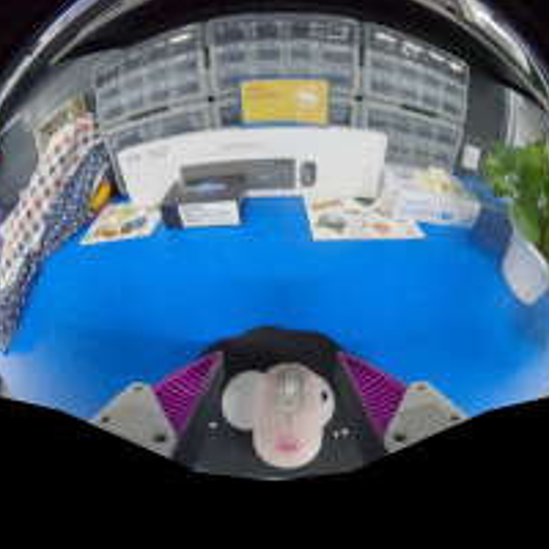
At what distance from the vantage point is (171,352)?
0.249 metres

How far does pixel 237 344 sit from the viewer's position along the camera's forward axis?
254mm

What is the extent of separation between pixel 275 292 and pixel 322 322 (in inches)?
2.82

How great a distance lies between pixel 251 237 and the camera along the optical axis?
379 mm

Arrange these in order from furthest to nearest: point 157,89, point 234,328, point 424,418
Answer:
point 157,89
point 234,328
point 424,418

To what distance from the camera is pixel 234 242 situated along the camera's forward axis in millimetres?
372

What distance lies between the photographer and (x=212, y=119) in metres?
0.391

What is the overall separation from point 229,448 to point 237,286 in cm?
20.1

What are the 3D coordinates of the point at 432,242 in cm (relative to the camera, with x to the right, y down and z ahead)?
(28.2, -5.3, 35.9)

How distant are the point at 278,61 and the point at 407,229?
394 mm

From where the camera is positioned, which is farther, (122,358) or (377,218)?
(377,218)

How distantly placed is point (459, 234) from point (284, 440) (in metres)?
0.477

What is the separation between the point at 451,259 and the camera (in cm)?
33.0

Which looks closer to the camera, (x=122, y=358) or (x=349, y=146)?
(x=122, y=358)

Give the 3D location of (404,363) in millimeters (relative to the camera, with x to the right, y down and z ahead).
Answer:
(145, 101, 226)

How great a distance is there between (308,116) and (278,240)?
0.722ft

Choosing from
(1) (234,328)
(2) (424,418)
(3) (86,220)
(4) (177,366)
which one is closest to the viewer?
(2) (424,418)

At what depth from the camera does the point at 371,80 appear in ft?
1.041

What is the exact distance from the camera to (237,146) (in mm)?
382

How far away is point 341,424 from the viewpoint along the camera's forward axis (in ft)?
0.619

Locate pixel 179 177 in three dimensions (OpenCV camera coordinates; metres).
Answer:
(-0.188, -0.191, 0.422)

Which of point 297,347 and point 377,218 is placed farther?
point 377,218

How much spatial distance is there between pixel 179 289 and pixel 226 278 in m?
0.067
